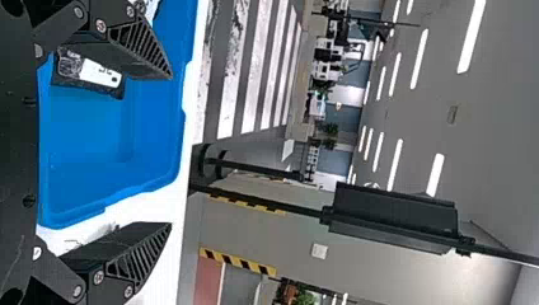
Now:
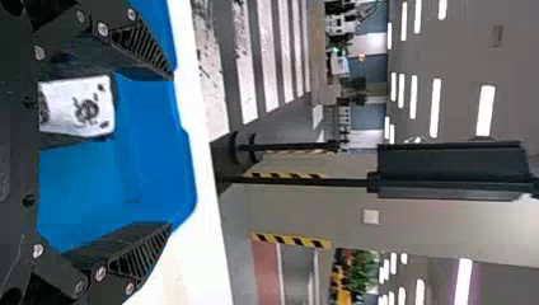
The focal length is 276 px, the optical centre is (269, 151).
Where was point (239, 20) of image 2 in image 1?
[235, 43]
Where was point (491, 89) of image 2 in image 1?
[441, 158]
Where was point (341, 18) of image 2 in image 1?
[327, 66]
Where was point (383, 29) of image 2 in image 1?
[362, 85]
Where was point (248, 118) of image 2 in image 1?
[222, 135]
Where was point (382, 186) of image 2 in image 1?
[334, 219]
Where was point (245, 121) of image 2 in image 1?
[219, 136]
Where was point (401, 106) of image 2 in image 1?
[365, 157]
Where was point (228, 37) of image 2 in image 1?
[221, 56]
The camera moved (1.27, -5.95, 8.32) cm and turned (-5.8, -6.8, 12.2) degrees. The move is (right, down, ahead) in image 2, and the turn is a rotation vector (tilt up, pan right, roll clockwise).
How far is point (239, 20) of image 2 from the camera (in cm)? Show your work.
In image 1: (235, 43)
Lens distortion: small
Without the rotation = (235, 43) rotated by (5.8, 6.8, -12.2) degrees = (241, 18)
Shift in x = 241 − 239 = 2 px, too small to triangulate
Depth ≈ 256.7 cm
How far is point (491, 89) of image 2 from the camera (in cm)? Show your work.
In image 1: (441, 158)
Lens distortion: small
Without the rotation = (441, 158) rotated by (5.8, 6.8, -12.2) degrees = (486, 86)
Shift in x = 486 − 491 = -5 px, too small to triangulate
Depth ≈ 347.9 cm
